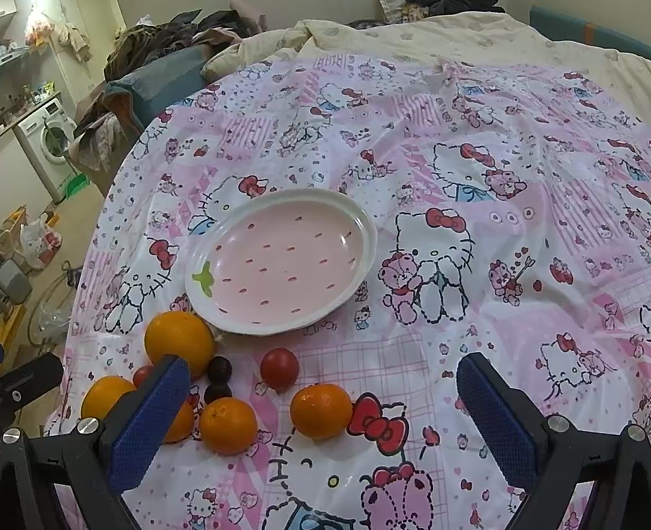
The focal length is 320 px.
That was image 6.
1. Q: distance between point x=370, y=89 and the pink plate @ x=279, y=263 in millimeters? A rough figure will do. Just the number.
484
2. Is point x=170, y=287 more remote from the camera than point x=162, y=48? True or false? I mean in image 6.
False.
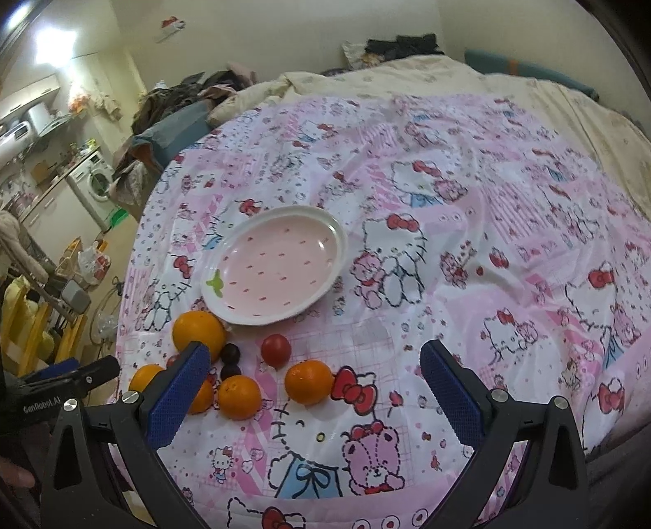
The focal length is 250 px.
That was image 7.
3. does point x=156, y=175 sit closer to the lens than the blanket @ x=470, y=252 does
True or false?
False.
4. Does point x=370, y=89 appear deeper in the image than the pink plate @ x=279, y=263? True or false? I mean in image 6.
True.
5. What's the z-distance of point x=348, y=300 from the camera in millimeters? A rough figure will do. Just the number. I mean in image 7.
262
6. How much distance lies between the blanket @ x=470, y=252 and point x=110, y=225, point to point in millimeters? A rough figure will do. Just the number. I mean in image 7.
2974
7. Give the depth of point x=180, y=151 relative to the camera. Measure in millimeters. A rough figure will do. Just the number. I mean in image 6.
514
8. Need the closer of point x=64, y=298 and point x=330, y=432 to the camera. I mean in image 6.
point x=330, y=432
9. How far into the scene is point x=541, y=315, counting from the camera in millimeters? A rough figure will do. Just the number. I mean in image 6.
236
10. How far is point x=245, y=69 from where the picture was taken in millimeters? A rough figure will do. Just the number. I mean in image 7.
1057
